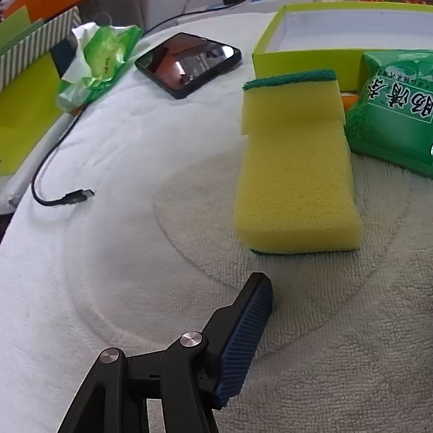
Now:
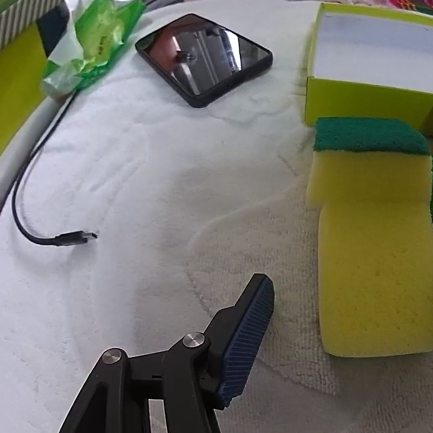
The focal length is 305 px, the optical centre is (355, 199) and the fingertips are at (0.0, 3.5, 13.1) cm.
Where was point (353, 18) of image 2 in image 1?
[314, 13]
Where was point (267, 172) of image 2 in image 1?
[226, 131]
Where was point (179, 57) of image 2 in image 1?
[169, 65]
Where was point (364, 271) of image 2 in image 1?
[276, 169]
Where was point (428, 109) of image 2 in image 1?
[358, 65]
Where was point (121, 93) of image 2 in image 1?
[122, 98]
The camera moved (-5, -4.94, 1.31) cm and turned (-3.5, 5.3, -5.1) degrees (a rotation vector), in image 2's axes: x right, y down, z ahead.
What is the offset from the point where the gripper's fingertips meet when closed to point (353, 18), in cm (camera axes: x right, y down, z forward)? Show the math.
Match in image 1: (314, 13)
Lens distortion: too large to triangulate
Depth ≈ 25.3 cm
Right of the camera ≈ -0.2 cm
Down from the camera ≈ -17.2 cm
From the fingertips = (right, down, depth) − fingertips = (-0.2, -17.2, 25.3) − (0.0, 3.5, 13.1) = (-0.2, -20.7, 12.2) cm
Would closing now pinch that exact spot? no
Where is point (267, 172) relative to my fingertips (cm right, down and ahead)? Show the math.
Match in image 1: (226, 131)
Lens distortion: too large to triangulate
Depth ≈ 16.1 cm
Right of the camera ≈ -4.8 cm
Down from the camera ≈ -1.5 cm
From the fingertips = (right, down, depth) − fingertips = (-4.8, -1.5, 16.1) − (0.0, 3.5, 13.1) = (-4.8, -5.0, 3.0) cm
Would closing now pinch that exact spot? no
